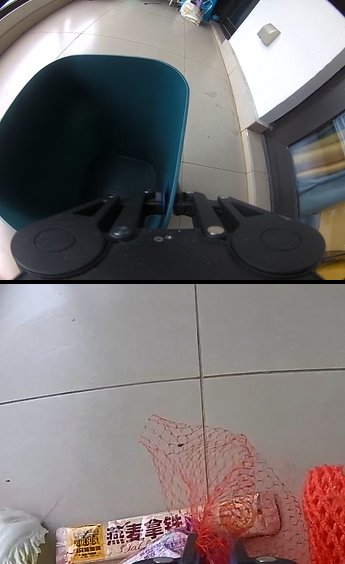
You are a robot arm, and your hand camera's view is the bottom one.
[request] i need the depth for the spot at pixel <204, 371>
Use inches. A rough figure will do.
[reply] 12 inches.
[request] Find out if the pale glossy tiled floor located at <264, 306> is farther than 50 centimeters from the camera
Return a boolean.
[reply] False
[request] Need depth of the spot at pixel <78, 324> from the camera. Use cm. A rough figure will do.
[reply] 35 centimeters.
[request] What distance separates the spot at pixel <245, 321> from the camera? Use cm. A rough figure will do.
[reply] 32 centimeters.
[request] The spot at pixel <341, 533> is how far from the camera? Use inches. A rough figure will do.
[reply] 7 inches.
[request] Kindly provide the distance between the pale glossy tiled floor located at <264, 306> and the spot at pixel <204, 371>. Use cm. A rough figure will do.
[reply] 10 centimeters.
